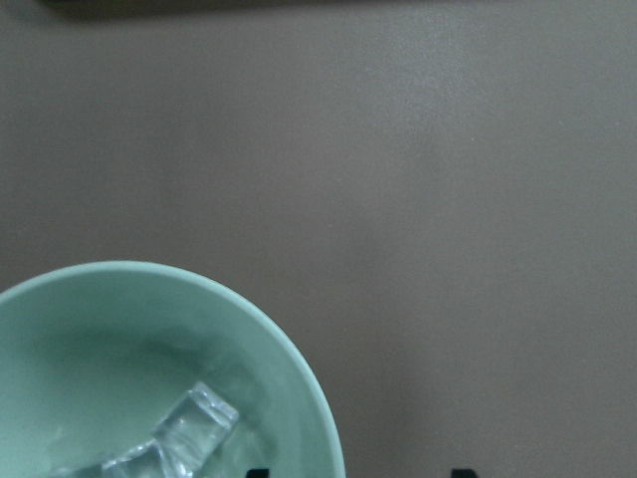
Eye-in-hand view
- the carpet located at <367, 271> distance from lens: Carpet not visible
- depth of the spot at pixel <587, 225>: 21cm
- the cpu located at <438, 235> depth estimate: No cpu in this image
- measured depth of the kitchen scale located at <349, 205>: Kitchen scale not found
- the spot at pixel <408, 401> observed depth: 19cm
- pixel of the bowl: <91, 340>
